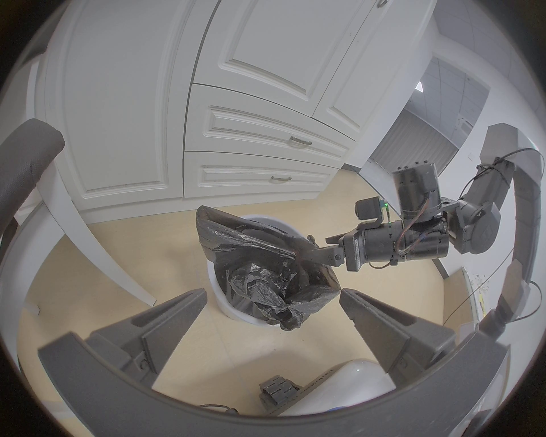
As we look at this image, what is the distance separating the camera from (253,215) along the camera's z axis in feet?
1.076

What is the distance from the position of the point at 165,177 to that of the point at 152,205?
5.21 inches

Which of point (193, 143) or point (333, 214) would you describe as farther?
point (333, 214)

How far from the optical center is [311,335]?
0.398 meters

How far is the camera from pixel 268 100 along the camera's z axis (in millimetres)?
354

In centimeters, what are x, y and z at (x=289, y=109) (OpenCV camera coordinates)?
(5.4, -34.8, 40.2)

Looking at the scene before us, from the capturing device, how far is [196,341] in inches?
11.28

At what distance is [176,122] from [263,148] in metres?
0.287

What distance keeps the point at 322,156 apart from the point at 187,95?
1.956 feet

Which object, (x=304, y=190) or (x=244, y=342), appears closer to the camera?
(x=244, y=342)

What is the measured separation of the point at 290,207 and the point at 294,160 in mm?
282

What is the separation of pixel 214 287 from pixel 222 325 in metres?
0.238

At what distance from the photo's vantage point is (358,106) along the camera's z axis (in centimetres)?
48.9

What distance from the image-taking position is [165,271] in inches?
14.65

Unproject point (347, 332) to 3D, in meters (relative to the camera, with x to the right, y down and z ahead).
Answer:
(0.283, 0.431, 0.435)

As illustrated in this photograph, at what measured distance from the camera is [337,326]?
447mm

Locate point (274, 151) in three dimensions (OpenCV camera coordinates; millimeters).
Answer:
(6, -248, 516)

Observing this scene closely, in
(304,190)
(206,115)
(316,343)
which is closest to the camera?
(206,115)

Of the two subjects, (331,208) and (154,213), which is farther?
(331,208)

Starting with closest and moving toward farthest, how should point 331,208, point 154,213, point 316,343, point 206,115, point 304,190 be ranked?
point 206,115, point 316,343, point 154,213, point 304,190, point 331,208

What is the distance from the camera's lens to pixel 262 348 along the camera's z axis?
1.092 ft

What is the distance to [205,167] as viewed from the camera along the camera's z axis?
43.8cm

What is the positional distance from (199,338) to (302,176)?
2.469 ft
